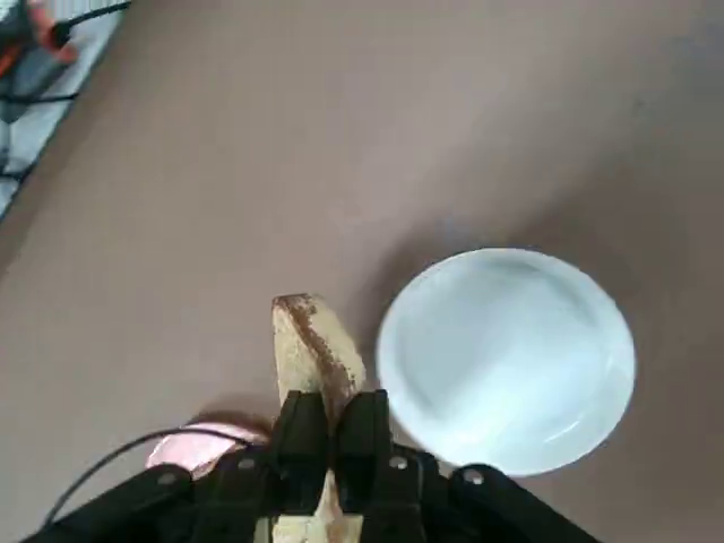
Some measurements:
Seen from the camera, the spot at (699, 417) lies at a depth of 31.7 cm.
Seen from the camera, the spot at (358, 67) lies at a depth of 31.9 cm.
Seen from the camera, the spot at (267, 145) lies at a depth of 35.2 cm.
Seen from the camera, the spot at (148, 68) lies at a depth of 36.3 cm.
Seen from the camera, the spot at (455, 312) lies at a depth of 34.0 cm.
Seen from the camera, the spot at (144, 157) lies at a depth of 38.5 cm.
